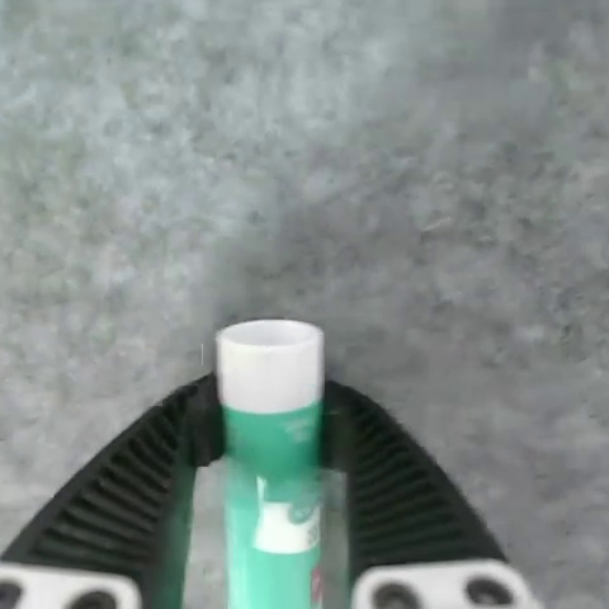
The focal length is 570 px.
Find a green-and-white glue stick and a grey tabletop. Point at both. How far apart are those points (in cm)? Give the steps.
Green-and-white glue stick: at (269, 362), depth ≈ 10.4 cm
Grey tabletop: at (69, 152), depth ≈ 11.4 cm
Difference across the image ≈ 5.7 cm
Depth difference = 11.4 − 10.4 = 1.0 cm
Total distance = √(difference across the image² + depth difference²) = √(5.7² + 1.0²) = 5.8 cm
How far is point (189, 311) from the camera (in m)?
0.121
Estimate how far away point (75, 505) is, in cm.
8.8
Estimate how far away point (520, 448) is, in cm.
12.8
